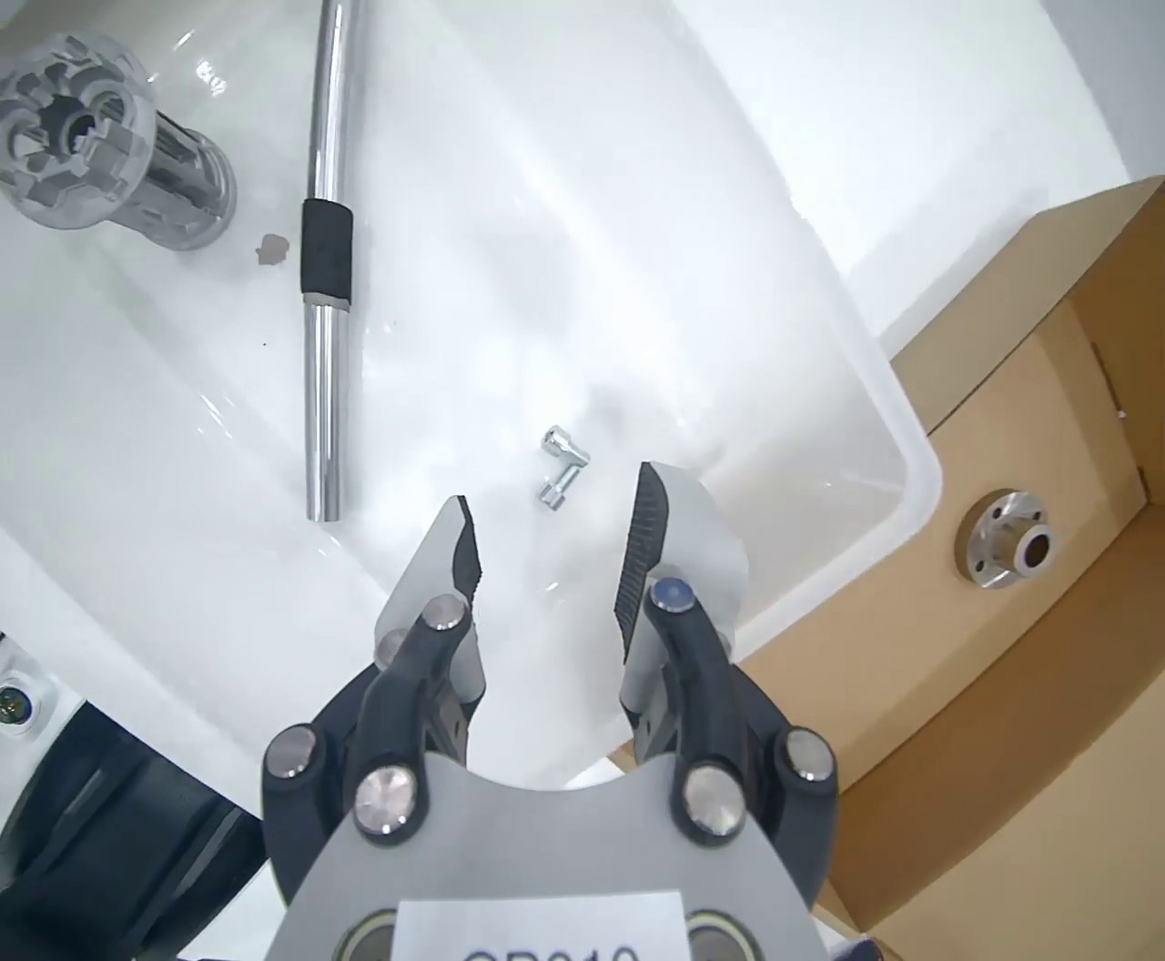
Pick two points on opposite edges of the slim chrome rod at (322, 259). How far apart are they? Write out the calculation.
Actual size ≈ 1.8 cm
Endpoints: (302, 259), (351, 261)
Size in the image = √((351 − 302)² + (261 − 259)²) = 49 px
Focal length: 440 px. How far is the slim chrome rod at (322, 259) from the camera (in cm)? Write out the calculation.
Depth = focal length × actual size / size in the image = 440 × 1.8 / 49 = 16.2 cm
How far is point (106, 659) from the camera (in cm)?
20.4
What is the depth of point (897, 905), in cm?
20.5
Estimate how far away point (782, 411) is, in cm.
20.6
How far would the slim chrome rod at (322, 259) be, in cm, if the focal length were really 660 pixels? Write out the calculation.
Depth = focal length × actual size / size in the image = 660 × 1.8 / 49 = 24.2 cm
